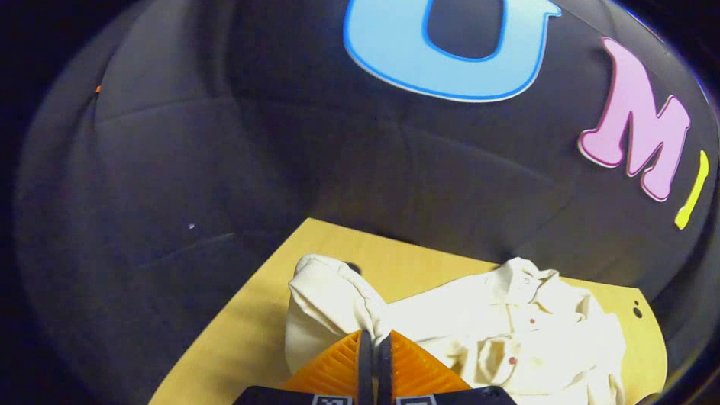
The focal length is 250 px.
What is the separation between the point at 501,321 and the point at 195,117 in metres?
0.710

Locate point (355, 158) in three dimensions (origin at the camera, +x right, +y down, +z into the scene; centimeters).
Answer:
(-0.8, -8.1, 38.5)

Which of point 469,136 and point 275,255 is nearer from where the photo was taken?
point 469,136

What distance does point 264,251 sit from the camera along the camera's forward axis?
574 mm

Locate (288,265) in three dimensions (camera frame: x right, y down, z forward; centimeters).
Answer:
(-13.7, 13.1, 43.1)

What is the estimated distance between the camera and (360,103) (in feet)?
1.087

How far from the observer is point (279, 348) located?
0.887 feet

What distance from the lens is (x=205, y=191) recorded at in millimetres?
469

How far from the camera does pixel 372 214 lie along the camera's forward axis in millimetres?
450

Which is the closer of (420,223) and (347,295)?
(347,295)

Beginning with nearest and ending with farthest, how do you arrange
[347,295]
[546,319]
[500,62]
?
[347,295]
[500,62]
[546,319]

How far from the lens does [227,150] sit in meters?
0.432

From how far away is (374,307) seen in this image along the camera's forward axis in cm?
13.5

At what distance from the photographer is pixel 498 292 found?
365mm

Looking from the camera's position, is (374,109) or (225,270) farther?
(225,270)

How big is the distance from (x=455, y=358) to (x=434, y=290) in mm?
153

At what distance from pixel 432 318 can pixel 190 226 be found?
1.780 ft

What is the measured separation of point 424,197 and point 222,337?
413 mm

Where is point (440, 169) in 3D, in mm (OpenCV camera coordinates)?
(122, -59, 357)

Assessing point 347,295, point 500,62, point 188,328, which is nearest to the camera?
point 347,295

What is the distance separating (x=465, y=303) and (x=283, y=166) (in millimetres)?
425

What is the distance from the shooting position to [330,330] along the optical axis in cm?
13.3

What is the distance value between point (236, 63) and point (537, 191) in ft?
1.882
